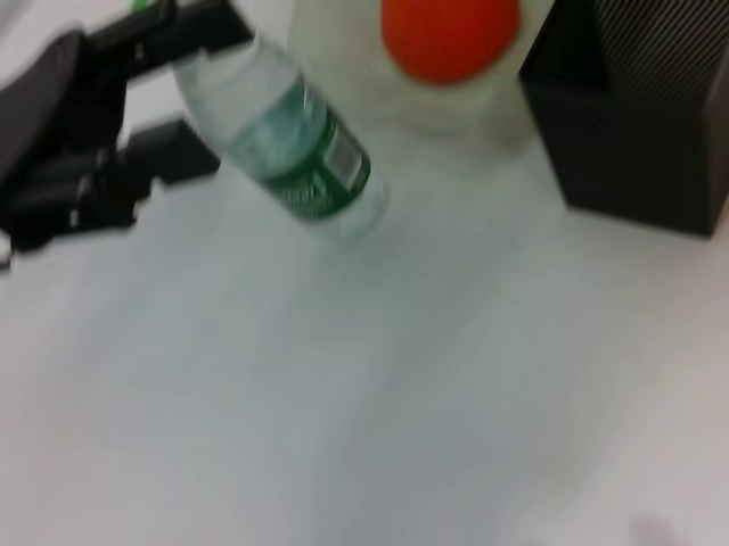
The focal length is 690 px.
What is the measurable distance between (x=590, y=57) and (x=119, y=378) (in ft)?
1.105

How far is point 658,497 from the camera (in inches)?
11.41

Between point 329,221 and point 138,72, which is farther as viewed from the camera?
point 329,221

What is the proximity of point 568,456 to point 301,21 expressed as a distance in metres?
0.307

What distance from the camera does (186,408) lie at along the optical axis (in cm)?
41.3

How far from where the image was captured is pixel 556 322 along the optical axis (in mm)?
340

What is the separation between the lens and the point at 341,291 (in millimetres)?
402

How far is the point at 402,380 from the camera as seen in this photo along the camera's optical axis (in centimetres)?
36.1

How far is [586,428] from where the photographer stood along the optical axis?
0.314 m

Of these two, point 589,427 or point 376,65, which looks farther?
point 376,65

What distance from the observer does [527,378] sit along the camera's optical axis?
13.15 inches

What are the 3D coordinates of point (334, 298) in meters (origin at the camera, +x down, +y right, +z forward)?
(0.014, -0.022, 0.402)

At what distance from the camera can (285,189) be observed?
14.28 inches

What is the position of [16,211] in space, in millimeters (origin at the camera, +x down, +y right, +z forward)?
(-23, -128, 250)

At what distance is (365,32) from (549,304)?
22.6 cm

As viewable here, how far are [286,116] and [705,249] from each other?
20.8 centimetres

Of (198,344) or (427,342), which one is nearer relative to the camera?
(427,342)

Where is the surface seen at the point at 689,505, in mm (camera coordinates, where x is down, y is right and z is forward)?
(94, 130, 284)

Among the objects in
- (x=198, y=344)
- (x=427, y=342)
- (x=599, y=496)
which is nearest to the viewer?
(x=599, y=496)

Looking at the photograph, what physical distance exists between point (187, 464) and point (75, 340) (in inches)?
5.68

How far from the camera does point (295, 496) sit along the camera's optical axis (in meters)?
0.359

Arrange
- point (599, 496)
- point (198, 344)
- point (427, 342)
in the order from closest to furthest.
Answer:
point (599, 496) < point (427, 342) < point (198, 344)

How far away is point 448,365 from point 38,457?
0.915ft
